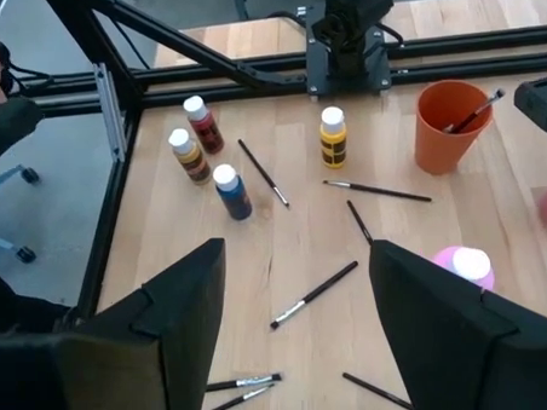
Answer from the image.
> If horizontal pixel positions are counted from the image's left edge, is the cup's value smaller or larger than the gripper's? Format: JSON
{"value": "larger"}
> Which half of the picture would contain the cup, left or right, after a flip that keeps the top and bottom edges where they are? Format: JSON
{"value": "left"}
